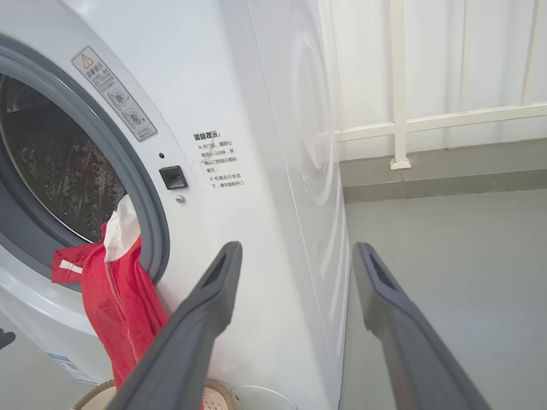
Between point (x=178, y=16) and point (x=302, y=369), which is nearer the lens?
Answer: point (x=178, y=16)
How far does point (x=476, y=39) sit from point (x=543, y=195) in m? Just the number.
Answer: 0.475
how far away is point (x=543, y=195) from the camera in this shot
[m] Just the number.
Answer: 0.735
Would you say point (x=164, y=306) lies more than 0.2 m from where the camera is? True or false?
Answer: True.
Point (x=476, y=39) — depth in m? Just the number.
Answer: 0.698
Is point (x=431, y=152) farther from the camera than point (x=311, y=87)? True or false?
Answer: True.
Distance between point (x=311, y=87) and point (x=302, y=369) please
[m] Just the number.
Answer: 0.345
